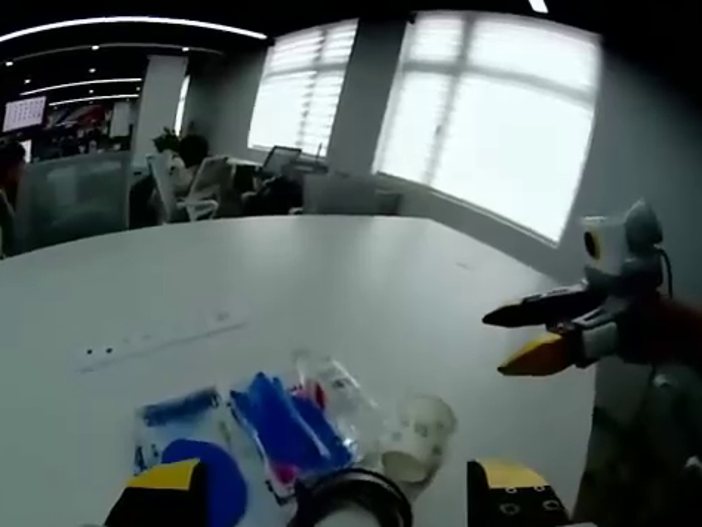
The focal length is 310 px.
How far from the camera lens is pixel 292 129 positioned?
3.65 m

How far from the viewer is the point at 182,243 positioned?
2.412 feet

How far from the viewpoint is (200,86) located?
4988 mm

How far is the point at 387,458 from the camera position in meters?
0.29

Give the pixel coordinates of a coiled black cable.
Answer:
(344, 521)

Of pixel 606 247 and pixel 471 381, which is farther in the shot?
pixel 471 381

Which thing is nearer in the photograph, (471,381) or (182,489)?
(182,489)

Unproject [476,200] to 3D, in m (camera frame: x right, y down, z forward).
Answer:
(0.945, -0.507, 2.246)

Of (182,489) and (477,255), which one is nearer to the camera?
(182,489)

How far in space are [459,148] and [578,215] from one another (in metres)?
1.05

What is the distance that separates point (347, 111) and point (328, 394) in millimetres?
3214

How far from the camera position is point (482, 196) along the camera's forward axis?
220.9cm

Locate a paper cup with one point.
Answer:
(418, 437)

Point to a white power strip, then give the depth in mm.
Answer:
[159, 338], 402 mm

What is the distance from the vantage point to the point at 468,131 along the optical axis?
2.22 meters

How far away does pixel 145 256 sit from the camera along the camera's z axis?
635 mm

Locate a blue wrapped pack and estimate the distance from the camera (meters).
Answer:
[285,427], 0.299 meters

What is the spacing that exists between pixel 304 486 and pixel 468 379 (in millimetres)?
312

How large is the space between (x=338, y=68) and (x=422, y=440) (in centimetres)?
368.9

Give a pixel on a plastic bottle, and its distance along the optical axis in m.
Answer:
(336, 393), 0.374 m

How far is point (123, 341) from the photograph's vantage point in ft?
1.23

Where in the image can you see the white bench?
(70, 282)

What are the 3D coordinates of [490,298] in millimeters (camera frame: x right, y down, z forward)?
(365, 81, 761)
